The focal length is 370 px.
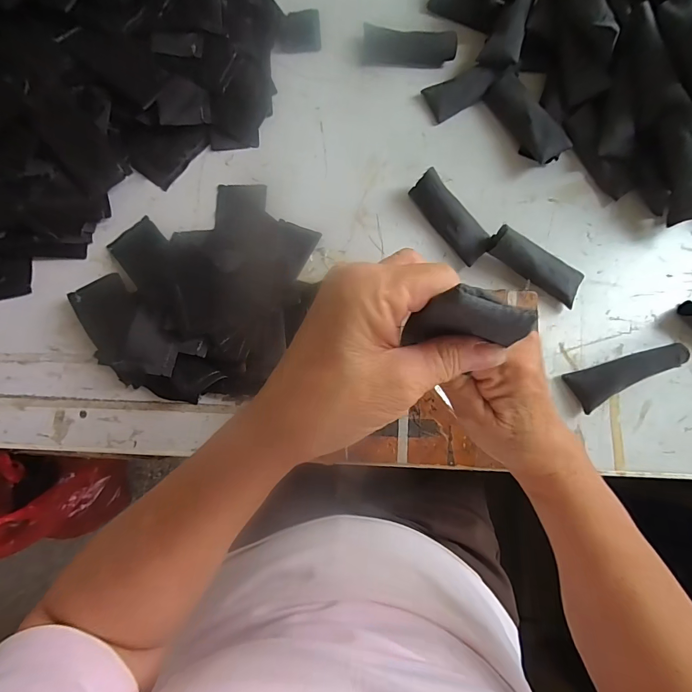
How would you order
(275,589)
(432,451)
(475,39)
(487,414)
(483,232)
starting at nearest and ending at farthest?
(487,414), (275,589), (432,451), (483,232), (475,39)

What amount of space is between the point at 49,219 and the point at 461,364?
0.46 metres

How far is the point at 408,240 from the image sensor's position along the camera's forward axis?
406 millimetres

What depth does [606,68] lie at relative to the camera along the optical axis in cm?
38.7

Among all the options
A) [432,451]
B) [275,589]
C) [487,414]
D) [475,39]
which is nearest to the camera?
[487,414]

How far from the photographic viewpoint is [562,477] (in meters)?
0.21

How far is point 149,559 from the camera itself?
18.9 centimetres

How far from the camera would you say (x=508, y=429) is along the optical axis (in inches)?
7.71

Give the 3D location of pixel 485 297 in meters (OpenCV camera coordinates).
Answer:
(0.052, -0.018, 0.138)

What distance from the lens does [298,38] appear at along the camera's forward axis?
1.472 feet

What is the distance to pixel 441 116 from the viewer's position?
1.399ft

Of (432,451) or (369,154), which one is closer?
(432,451)

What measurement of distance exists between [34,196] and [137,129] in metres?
0.13

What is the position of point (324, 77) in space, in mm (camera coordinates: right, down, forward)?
(-26, -320, 443)

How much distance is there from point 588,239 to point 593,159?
8.7 cm

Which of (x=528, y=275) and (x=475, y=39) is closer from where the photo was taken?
(x=528, y=275)

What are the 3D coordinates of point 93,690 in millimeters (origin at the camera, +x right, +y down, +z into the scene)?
(-124, 169, 182)

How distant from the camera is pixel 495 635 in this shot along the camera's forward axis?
0.31 metres

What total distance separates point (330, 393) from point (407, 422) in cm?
23.9

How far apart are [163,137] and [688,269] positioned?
23.36 inches

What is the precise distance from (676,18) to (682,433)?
0.39m

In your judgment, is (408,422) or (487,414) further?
(408,422)

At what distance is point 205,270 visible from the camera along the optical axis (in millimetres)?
381
